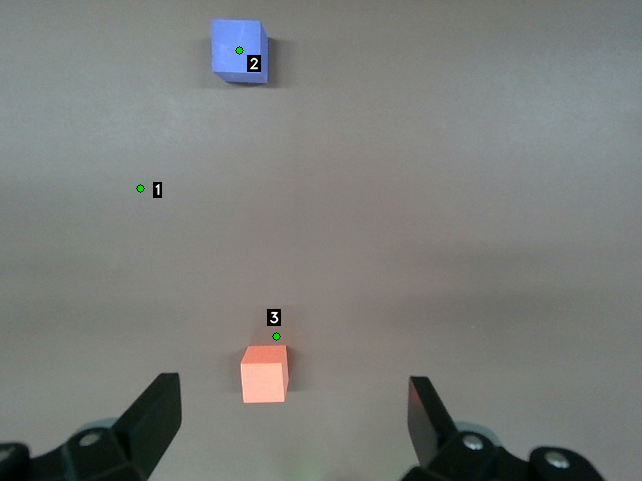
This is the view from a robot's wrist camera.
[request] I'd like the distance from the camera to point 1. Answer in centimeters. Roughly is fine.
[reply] 56 cm
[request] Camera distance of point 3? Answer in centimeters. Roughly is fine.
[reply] 61 cm
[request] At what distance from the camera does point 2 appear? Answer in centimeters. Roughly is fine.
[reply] 47 cm
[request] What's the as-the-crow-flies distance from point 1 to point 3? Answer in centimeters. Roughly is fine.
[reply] 30 cm
